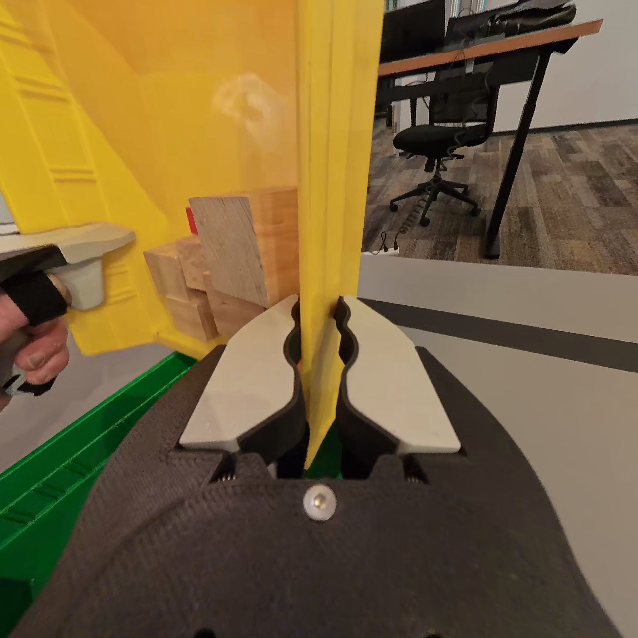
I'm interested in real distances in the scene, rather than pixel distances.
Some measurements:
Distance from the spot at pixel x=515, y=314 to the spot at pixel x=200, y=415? approx. 43 cm
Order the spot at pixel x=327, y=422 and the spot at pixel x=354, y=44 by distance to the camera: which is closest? the spot at pixel x=354, y=44
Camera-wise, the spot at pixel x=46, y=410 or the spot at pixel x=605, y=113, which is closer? the spot at pixel x=46, y=410
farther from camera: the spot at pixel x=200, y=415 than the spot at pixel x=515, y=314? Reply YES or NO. NO
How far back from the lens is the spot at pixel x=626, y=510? approx. 21 cm
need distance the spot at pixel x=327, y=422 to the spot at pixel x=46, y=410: approx. 46 cm
